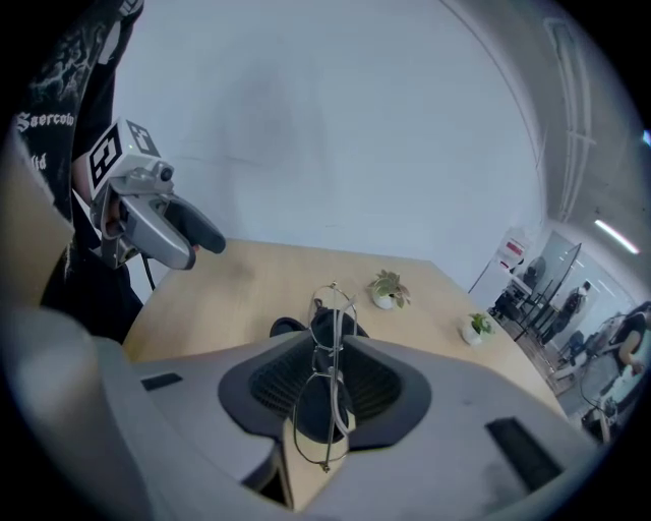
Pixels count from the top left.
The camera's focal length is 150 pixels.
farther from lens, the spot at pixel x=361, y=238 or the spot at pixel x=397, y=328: The spot at pixel x=361, y=238.
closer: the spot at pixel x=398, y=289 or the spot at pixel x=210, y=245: The spot at pixel x=210, y=245.
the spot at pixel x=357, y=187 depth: 513 mm.
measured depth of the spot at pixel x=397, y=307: 358 mm.
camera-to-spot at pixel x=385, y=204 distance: 571 mm.
